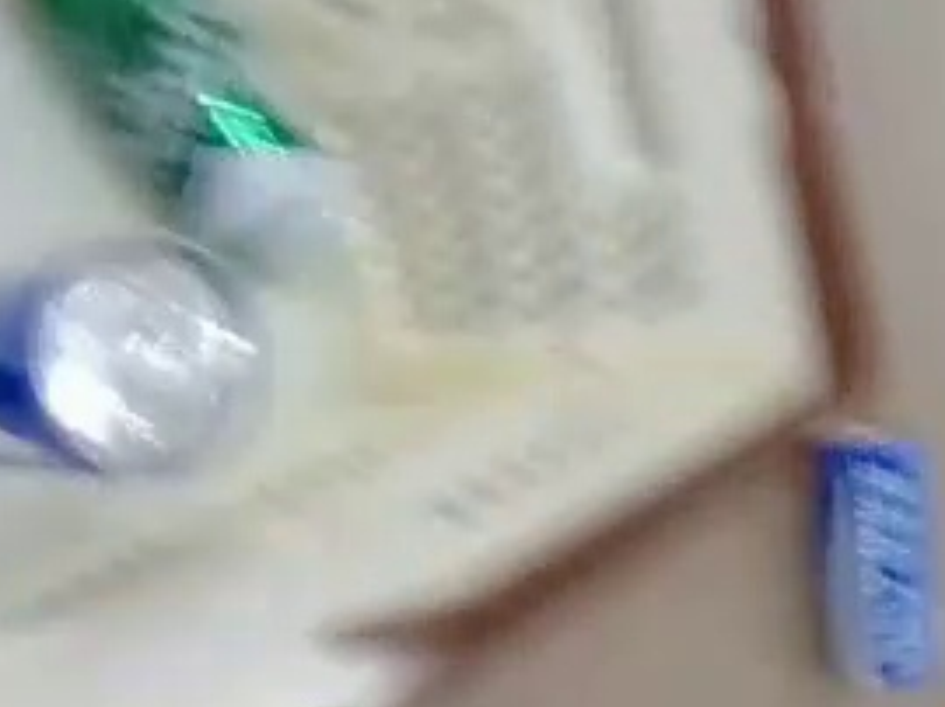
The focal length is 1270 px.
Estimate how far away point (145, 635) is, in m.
0.261
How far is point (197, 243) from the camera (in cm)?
36.8
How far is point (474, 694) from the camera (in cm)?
47.8
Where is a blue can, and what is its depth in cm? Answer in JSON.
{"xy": [887, 642], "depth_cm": 63.2}
